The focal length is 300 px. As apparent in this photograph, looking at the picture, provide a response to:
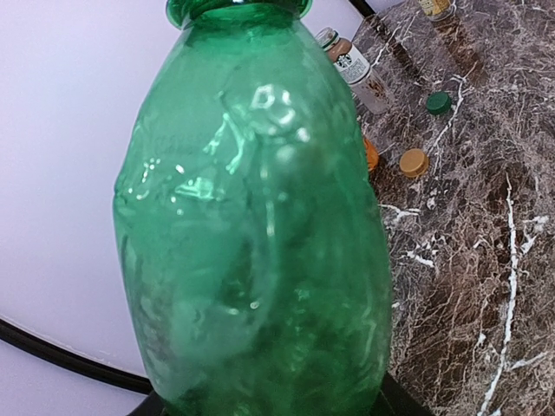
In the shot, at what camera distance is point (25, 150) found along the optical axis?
0.412 m

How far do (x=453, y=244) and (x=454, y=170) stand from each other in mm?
97

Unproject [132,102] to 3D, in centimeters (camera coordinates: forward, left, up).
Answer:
(50.7, 26.6, 20.5)

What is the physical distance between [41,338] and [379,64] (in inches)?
35.82

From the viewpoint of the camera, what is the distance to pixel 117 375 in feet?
1.664

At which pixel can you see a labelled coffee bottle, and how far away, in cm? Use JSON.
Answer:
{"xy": [351, 65], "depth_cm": 40.8}

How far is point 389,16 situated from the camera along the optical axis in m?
0.627

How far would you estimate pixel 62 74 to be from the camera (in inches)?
16.85

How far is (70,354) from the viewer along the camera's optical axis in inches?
18.31

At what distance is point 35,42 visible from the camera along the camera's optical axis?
15.17 inches

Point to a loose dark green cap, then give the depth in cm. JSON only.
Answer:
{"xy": [439, 102], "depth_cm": 36.3}

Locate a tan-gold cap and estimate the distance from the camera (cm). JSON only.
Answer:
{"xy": [414, 161], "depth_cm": 35.4}

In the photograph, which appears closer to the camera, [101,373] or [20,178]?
[20,178]

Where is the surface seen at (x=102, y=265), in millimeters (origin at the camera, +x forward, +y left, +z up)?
(507, 324, -110)

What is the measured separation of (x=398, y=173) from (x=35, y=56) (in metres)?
0.670

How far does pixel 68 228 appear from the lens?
469 millimetres

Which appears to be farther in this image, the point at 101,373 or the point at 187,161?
the point at 101,373

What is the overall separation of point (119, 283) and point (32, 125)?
1.158 feet

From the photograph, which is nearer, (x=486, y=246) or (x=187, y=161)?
(x=187, y=161)

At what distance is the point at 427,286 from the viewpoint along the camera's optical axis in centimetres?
27.2
